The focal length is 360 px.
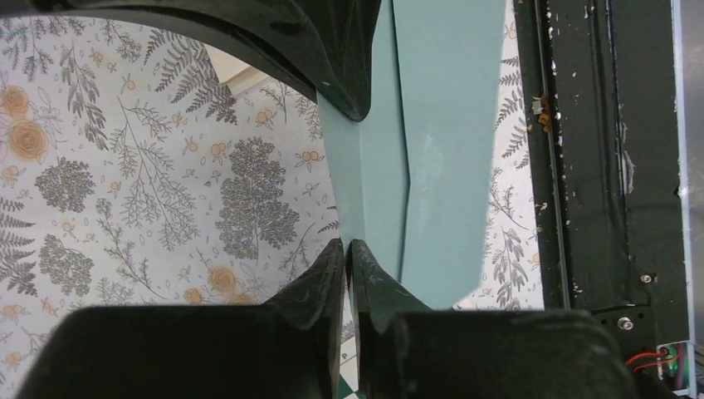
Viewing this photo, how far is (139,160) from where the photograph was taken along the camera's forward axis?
0.376 meters

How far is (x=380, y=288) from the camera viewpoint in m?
0.091

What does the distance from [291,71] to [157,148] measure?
0.320 m

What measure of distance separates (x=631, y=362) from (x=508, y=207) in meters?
0.224

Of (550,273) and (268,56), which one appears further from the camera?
(550,273)

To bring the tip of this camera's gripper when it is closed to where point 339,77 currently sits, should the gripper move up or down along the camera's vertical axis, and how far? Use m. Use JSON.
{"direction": "up", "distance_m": 0.061}

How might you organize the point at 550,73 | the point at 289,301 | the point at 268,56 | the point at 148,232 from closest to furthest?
1. the point at 289,301
2. the point at 268,56
3. the point at 550,73
4. the point at 148,232

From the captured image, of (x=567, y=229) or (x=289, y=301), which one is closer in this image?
(x=289, y=301)

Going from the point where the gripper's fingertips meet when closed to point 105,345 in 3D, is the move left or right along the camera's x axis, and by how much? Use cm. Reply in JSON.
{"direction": "left", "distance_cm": 2.0}

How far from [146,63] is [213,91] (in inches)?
2.92

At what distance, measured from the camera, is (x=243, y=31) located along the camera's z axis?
0.304ft

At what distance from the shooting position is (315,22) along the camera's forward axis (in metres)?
0.100

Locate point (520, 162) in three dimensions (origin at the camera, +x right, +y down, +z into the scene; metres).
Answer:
(0.175, -0.043, 0.374)

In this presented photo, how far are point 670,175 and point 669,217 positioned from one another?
0.044m

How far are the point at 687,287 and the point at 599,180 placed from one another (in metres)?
0.157

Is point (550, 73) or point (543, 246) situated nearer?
point (550, 73)

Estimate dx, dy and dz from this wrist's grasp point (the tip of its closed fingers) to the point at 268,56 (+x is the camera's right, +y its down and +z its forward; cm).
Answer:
(-2.3, -6.2, -4.4)

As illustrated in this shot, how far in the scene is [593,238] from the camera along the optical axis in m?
0.383

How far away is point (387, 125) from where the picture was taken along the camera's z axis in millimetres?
180

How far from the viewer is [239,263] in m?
0.390

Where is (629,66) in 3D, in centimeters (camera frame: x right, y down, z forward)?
(28.0, -13.9, 35.7)

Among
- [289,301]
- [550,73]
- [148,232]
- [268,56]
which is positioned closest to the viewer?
[289,301]

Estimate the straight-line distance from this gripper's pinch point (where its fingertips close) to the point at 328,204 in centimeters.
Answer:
23.4

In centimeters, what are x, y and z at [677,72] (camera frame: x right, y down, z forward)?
(32.9, -13.2, 35.8)

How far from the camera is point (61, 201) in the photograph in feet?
1.253

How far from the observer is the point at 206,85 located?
0.365m

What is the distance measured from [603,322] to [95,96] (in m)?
0.595
